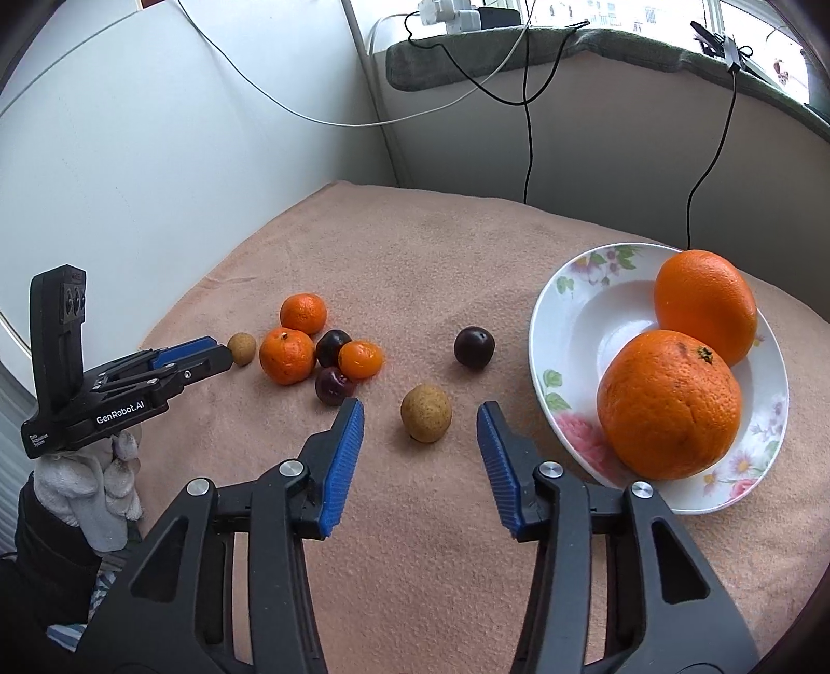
The floral plate at column 571, row 311 and the lone plum at column 473, row 348 are 6 centimeters apart.
From where the picture was taken, the floral plate is about 18 centimeters away.
